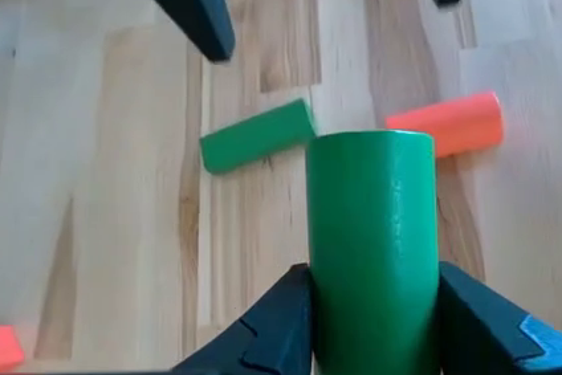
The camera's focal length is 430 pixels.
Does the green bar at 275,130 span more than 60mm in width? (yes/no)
No.

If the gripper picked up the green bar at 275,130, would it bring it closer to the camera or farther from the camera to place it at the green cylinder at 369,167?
closer

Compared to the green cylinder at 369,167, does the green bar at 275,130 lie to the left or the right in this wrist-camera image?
left

